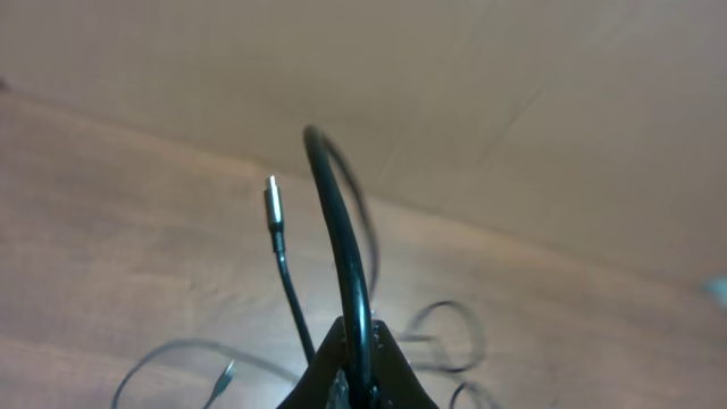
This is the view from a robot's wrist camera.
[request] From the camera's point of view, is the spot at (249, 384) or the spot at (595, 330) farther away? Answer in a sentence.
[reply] That's the spot at (595, 330).
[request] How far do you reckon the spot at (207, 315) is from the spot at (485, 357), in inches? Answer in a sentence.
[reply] They're about 17.8 inches apart.
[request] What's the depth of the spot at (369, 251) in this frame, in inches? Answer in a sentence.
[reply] I'd estimate 26.0 inches.
